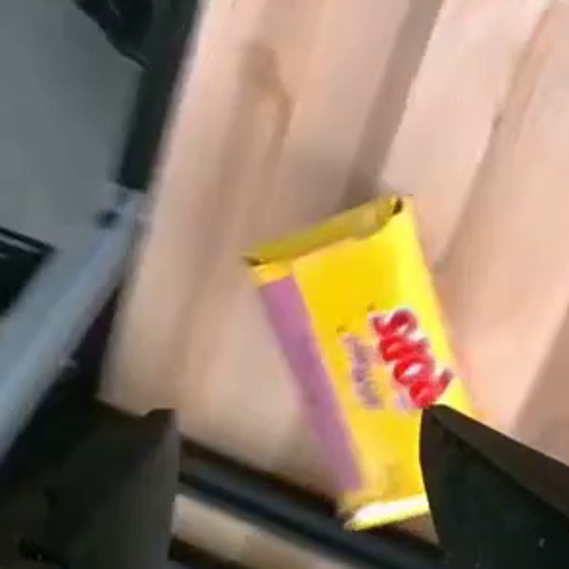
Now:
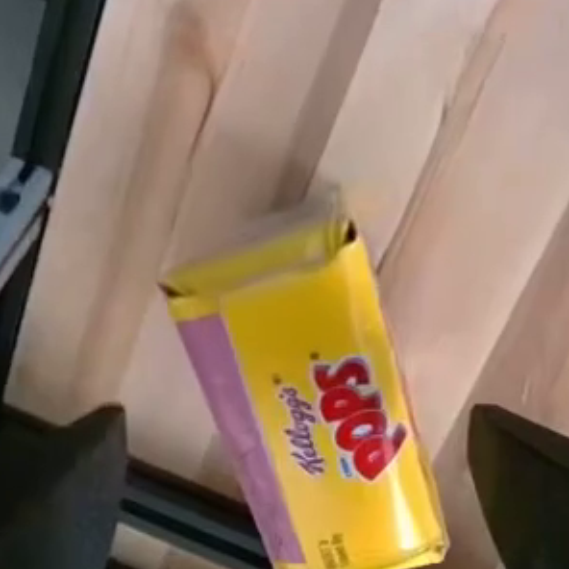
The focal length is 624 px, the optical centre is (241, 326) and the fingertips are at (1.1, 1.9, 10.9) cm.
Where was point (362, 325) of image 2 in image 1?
[409, 281]
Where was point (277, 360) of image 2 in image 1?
[341, 312]
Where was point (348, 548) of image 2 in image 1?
[404, 476]
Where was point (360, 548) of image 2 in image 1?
[416, 475]
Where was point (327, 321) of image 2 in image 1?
[380, 278]
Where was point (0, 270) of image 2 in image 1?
[103, 279]
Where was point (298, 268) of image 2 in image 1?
[356, 234]
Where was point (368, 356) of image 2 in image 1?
[416, 308]
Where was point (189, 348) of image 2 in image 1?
[269, 308]
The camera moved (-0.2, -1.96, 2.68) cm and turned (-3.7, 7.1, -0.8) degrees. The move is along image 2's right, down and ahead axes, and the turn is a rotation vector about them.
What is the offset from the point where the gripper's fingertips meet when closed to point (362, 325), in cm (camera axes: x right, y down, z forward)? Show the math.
Match in image 1: (409, 281)
Lens distortion: small
Without the rotation = (409, 281) rotated by (3.7, -7.1, 0.8) degrees = (330, 244)
Shift in y = 244 - 325 = -81 px
Pixels from centre = 244 - 326 = -82 px
Depth = (focal length * move down - pixels from centre * move ahead) / shift = (624 * (-1.96) - (-82) * 2.68) / (-81) = (-1223.04 - (-219.76)) / (-81) = -1003.28 / (-81) = 12.4 cm
Right of the camera = (x - centre x) * depth / focal length = (362 - 241) * 12.4 / 624 = 2.4 cm
Down from the camera = (y - centre y) * depth / focal length = (325 - 326) * 12.4 / 624 = 0.0 cm
Offset = (right, down, depth) - fingertips = (2.4, 0.0, 12.4) - (1.1, 1.9, 10.9) = (1.3, -1.9, 1.5) cm
Would the fingertips close on that exact spot? no
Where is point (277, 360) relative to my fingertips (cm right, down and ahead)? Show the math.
Match in image 1: (341, 312)
Lens distortion: small
Without the rotation = (341, 312) rotated by (3.7, -7.1, 0.8) degrees = (263, 273)
Shift in y = 273 - 360 = -87 px
Pixels from centre = 273 - 326 = -53 px
Depth = (focal length * move down - pixels from centre * move ahead) / shift = (624 * (-1.96) - (-53) * 2.68) / (-87) = (-1223.04 - (-142.04)) / (-87) = -1081 / (-87) = 12.4 cm
Right of the camera = (x - centre x) * depth / focal length = (277 - 241) * 12.4 / 624 = 0.7 cm
Down from the camera = (y - centre y) * depth / focal length = (360 - 326) * 12.4 / 624 = 0.7 cm
Offset = (right, down, depth) - fingertips = (0.7, 0.7, 12.4) - (1.1, 1.9, 10.9) = (-0.4, -1.2, 1.5) cm
Would the fingertips close on that exact spot? no
